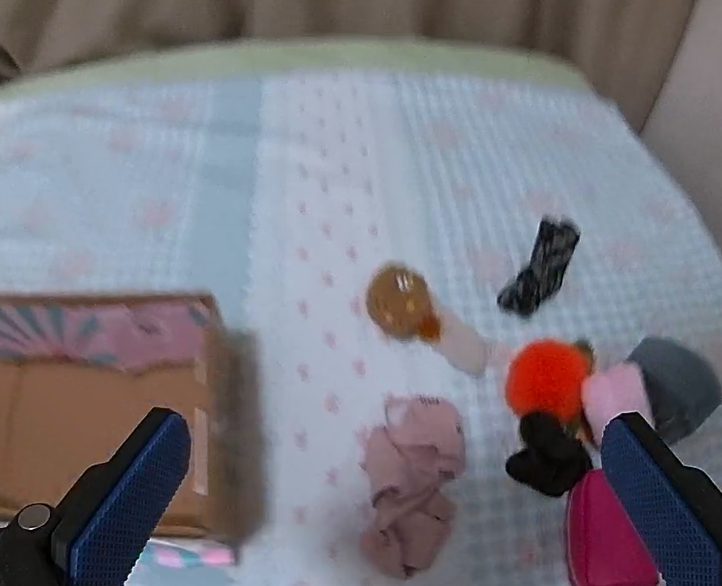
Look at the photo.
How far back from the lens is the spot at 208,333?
Maybe 339 millimetres.
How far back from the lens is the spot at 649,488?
Maybe 82 millimetres.
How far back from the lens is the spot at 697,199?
Maybe 614 millimetres.
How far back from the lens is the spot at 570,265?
Maybe 483 millimetres.
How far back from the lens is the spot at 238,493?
Maybe 350 millimetres.
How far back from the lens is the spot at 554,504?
Maybe 347 millimetres.
